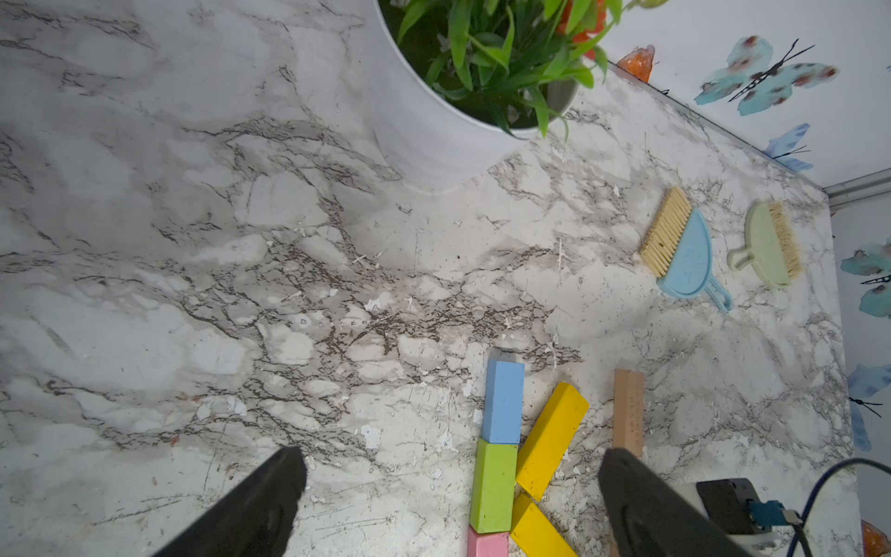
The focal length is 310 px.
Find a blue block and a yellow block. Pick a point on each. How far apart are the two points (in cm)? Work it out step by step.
Blue block: pixel (502, 412), depth ~ 25.3 cm
Yellow block: pixel (545, 445), depth ~ 26.5 cm
Gap in the image plane ~ 4.9 cm
Depth gap = 26.5 - 25.3 = 1.2 cm
Total distance = sqrt(gap in the image plane**2 + depth gap**2) = sqrt(4.9**2 + 1.2**2) = 5.0 cm
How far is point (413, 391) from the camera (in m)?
0.243
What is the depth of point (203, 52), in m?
0.217
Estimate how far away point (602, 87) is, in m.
0.365
